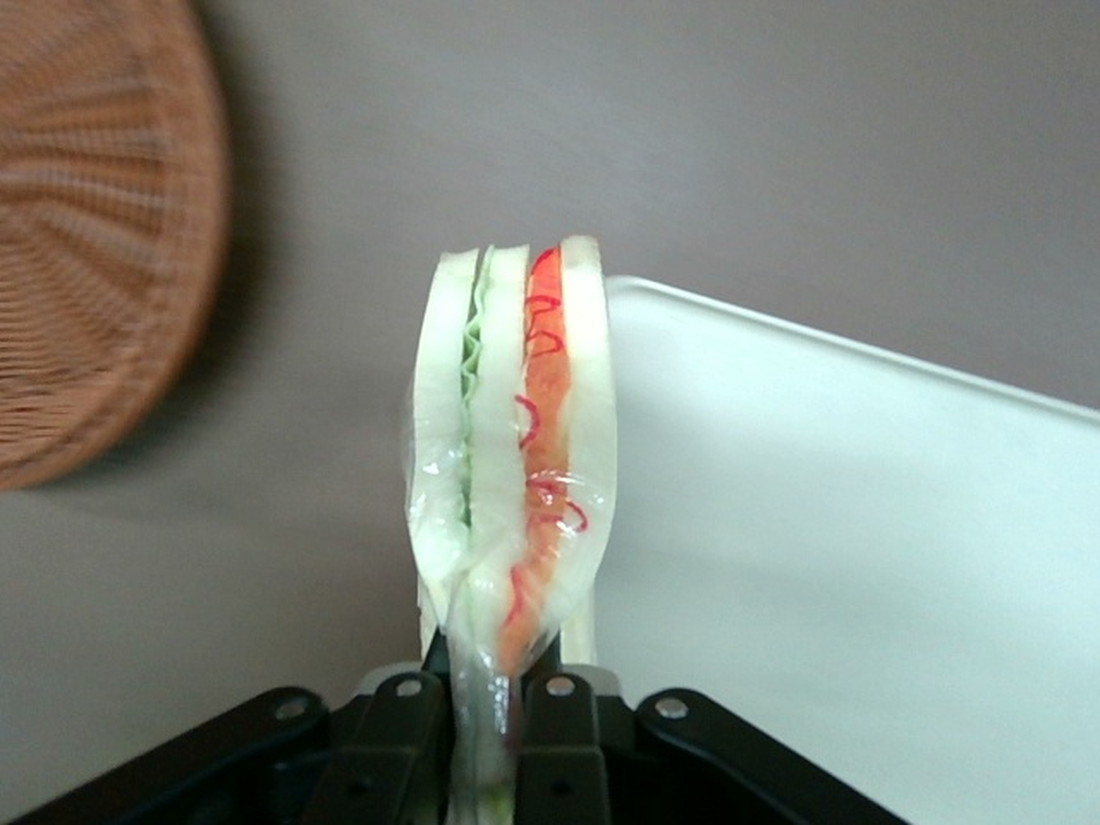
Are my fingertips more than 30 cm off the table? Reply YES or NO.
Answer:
NO.
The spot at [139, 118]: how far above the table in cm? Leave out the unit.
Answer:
2
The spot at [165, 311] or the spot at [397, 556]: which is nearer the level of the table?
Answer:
spot at [397, 556]
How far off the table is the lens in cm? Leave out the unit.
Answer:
32
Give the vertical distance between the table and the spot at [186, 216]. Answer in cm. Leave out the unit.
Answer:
6
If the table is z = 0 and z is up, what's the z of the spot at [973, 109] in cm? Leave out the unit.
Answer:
0
